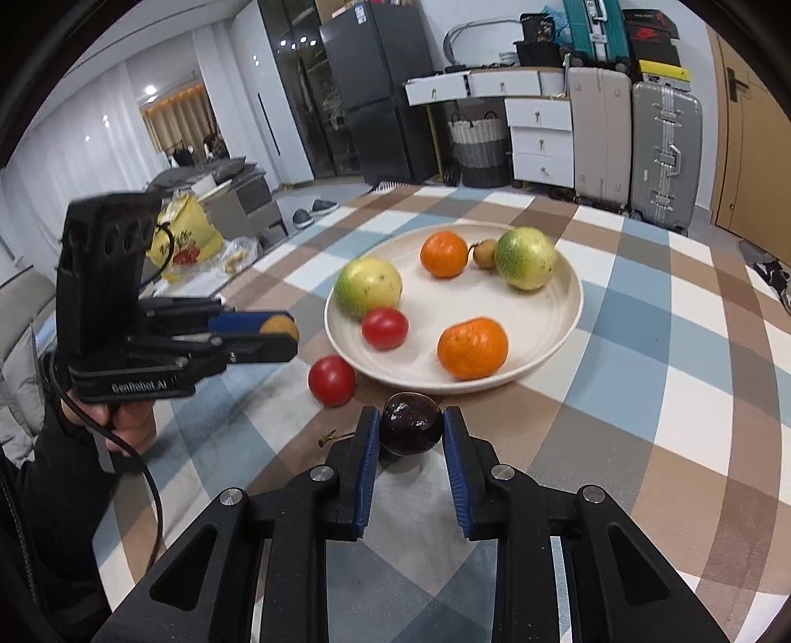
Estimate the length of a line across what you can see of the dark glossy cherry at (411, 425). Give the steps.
Physical span ≈ 2.9 cm
Edge pixels: (411, 392), (411, 455)
Apparent span = 455 − 392 = 63 px
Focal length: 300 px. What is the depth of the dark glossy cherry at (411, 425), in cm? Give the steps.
Distance = focal length × physical span / apparent span = 300 × 2.9 / 63 = 13.8 cm
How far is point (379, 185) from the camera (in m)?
2.266
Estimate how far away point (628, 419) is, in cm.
16.0
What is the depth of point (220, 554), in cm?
4.4
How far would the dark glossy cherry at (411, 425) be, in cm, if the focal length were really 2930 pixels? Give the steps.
Distance = focal length × physical span / apparent span = 2930 × 2.9 / 63 = 134.9 cm
